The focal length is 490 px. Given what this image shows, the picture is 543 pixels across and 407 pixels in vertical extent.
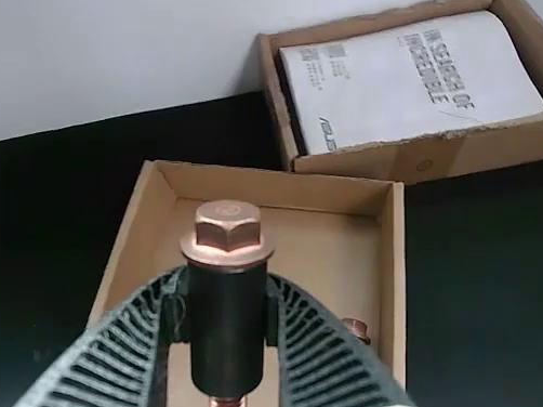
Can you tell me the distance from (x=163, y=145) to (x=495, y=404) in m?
0.26

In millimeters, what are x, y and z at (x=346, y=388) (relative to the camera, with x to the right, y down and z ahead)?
(13, 33, 90)

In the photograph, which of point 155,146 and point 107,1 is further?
point 155,146

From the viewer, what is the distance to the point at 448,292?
0.940 ft

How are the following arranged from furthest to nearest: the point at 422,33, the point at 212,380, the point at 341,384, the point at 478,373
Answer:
the point at 422,33 → the point at 478,373 → the point at 212,380 → the point at 341,384

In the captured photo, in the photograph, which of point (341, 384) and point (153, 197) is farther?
point (153, 197)

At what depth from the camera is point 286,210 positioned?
317 millimetres

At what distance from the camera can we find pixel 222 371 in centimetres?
12.3

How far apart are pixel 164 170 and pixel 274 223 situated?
7.8cm

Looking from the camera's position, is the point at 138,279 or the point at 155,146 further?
the point at 155,146

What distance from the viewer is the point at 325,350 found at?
100 mm

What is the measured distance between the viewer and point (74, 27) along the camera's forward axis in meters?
0.31

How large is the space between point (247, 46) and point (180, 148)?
88 millimetres

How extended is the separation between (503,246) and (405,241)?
2.15 inches

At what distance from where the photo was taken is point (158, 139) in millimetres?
368

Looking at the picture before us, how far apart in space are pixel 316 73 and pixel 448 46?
0.286ft

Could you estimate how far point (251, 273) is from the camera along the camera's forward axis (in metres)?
0.11

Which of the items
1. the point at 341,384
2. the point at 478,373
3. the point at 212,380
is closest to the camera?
the point at 341,384

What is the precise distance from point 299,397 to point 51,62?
31.1cm

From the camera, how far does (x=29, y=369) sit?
0.28 metres

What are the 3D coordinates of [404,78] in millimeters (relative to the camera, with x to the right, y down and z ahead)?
(84, -80, 321)

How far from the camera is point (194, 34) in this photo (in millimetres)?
327

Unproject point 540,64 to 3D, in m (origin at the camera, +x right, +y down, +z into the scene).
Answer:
(0.176, -0.092, 0.336)
